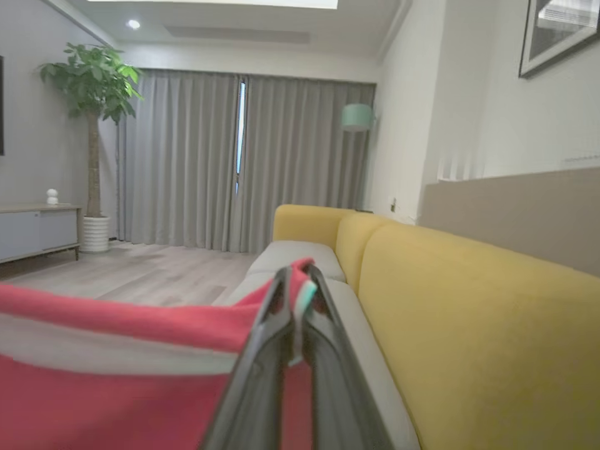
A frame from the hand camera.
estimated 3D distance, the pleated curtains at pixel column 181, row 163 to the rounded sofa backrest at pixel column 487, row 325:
3.74 metres.
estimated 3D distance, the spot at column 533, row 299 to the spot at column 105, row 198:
3.98 metres.
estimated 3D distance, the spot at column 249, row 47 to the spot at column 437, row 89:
2.58 metres.
